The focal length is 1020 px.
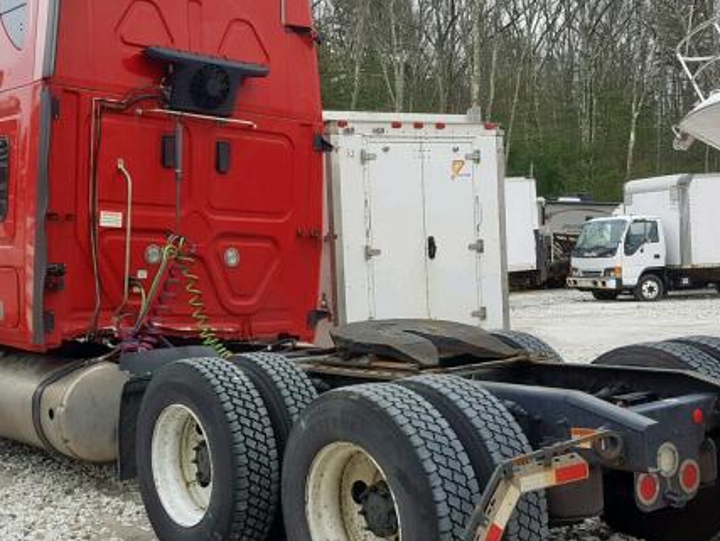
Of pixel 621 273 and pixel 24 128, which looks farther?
pixel 621 273

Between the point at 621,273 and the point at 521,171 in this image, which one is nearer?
the point at 621,273

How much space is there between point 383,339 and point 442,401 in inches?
42.9

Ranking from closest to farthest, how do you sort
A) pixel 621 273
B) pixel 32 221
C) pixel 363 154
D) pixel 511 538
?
1. pixel 511 538
2. pixel 32 221
3. pixel 363 154
4. pixel 621 273

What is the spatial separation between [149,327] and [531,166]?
34.9m

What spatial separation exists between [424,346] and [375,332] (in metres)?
0.35

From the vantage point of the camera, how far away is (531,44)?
44003 millimetres

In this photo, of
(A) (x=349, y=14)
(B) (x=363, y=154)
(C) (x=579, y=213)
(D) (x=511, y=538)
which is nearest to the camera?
(D) (x=511, y=538)

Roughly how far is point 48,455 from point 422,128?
183 inches

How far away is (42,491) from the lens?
6140 millimetres

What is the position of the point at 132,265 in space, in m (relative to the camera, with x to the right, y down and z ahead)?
(-1.39, -0.03, 6.17)

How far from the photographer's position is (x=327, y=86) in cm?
3724

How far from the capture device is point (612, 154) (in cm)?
4394

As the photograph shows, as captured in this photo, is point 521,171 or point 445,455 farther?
point 521,171

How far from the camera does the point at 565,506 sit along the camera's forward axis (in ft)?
12.2

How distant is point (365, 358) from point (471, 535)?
5.70ft

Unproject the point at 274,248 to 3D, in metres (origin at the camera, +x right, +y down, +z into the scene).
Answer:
(-0.59, -0.15, 6.89)

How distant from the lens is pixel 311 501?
154 inches

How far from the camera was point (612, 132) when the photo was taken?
145 feet

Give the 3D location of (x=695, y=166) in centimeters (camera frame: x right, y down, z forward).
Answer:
(1478, -461, 4527)

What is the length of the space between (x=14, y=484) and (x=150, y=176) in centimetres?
212

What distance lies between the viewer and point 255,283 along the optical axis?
681cm

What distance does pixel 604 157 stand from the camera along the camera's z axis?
4336 centimetres
